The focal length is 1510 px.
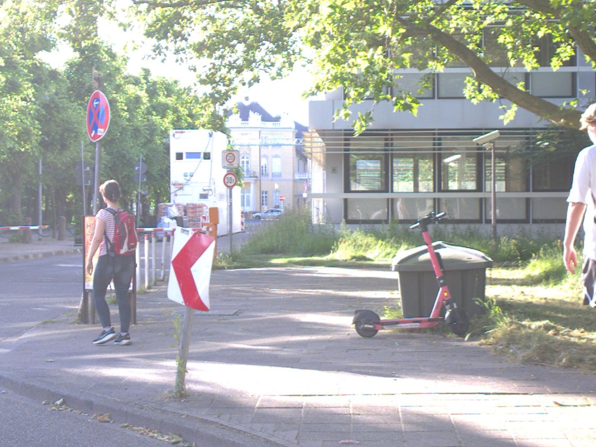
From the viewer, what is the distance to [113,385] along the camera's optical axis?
36.7 ft

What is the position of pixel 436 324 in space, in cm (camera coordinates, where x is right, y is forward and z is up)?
(136, 1493, -98)

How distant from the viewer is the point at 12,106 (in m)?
48.7

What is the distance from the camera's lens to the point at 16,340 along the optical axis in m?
16.5

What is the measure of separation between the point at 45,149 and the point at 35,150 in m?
5.05

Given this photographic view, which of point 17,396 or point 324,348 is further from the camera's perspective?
point 324,348

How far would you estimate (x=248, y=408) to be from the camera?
32.3ft

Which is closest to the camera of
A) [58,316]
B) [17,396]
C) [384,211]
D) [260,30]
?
[17,396]

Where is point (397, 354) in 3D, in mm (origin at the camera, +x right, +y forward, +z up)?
(900, 13689, -1173)

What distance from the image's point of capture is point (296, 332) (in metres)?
16.5

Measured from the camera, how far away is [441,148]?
45506mm

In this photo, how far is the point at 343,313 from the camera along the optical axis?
1956cm

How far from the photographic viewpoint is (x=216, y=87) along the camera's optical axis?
115 ft

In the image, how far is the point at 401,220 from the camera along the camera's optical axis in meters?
45.1

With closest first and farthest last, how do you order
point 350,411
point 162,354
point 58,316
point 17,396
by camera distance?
point 350,411, point 17,396, point 162,354, point 58,316

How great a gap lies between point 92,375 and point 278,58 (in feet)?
67.8

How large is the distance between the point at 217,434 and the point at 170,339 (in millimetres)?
6975

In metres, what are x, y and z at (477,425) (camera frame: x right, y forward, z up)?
(1.08, 9.08, -1.20)

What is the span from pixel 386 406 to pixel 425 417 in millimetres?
621

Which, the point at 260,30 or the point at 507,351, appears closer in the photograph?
the point at 507,351

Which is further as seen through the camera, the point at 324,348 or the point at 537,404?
the point at 324,348

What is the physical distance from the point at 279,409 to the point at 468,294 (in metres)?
6.14

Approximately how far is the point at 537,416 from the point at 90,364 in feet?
16.1
